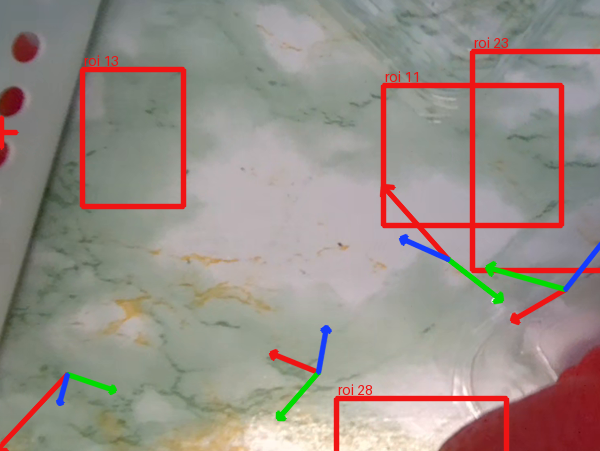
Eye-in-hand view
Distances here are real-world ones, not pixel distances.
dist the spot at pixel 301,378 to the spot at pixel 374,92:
85 mm
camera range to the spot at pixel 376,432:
173 mm
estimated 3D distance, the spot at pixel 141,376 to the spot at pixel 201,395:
21 mm
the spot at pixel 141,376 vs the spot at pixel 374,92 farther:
the spot at pixel 141,376
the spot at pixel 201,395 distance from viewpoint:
196 mm
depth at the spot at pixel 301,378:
182 mm
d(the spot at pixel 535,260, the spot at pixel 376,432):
70 mm
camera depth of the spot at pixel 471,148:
155 mm
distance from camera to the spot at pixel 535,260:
149 mm
